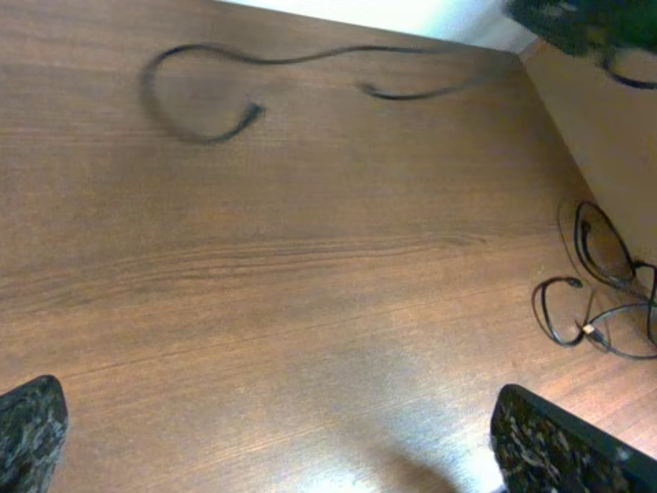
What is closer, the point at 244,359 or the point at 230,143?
the point at 244,359

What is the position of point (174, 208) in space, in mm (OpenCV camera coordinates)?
(-170, -42, 477)

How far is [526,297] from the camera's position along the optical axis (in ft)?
2.33

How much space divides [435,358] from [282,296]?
0.22 metres

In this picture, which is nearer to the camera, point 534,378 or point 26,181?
point 26,181

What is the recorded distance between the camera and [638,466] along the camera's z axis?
0.07 m

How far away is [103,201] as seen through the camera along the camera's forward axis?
0.44m

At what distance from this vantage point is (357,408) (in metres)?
0.49

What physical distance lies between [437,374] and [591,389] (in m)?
0.30

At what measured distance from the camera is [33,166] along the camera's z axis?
418 millimetres

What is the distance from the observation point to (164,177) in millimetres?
486

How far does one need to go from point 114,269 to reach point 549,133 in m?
0.90

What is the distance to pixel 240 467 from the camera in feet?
1.33

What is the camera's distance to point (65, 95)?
0.46 meters

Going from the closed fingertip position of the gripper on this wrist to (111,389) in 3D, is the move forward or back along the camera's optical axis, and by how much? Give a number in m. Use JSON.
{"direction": "forward", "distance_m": 0.284}

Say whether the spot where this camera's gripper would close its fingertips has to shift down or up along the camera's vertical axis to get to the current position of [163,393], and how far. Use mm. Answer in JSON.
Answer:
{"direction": "down", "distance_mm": 102}

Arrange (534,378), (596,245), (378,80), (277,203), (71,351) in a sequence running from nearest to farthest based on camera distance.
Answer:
(71,351), (277,203), (534,378), (378,80), (596,245)

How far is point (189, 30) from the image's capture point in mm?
588

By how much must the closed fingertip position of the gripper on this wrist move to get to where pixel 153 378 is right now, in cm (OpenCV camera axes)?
(-15.3, 8.9, 30.5)

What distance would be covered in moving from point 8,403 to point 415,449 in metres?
0.50

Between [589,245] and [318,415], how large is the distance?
65.2 centimetres

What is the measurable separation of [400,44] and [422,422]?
645 millimetres

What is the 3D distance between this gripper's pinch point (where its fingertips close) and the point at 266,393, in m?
0.38

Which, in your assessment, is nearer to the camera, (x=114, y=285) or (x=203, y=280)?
(x=114, y=285)

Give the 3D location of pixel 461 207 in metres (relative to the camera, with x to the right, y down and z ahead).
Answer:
(0.208, -0.061, 0.720)

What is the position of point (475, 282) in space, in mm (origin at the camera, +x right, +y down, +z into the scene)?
(212, 53, 666)

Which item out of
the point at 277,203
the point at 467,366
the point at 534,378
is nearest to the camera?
the point at 277,203
